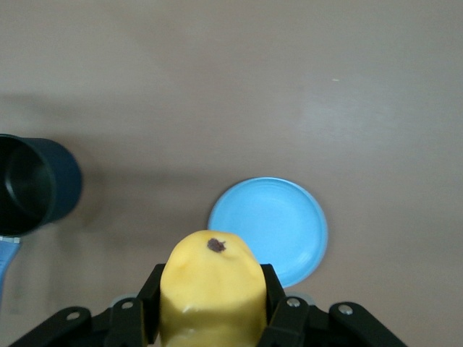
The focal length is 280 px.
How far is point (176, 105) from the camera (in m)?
0.487
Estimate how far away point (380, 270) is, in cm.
48.0
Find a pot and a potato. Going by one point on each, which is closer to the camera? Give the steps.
Pot: pixel (32, 184), depth: about 53.5 cm
Potato: pixel (210, 290), depth: about 11.9 cm
Comparison: 11.9 < 53.5
Answer: potato
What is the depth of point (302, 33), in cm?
45.3
